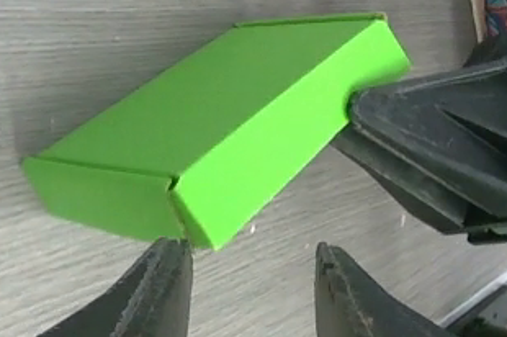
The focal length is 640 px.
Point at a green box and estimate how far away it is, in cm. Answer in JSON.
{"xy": [182, 161], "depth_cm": 19.0}
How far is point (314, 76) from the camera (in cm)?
22.6
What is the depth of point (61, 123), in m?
0.243
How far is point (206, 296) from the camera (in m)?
0.312
